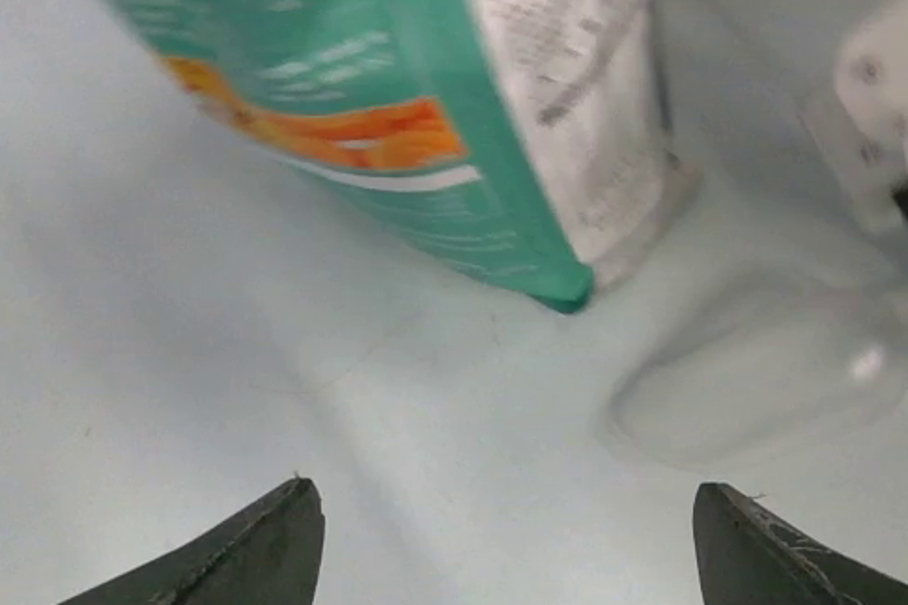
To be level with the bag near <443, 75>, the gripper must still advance 5.1 in.
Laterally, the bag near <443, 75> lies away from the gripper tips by 0.6 in to the left.
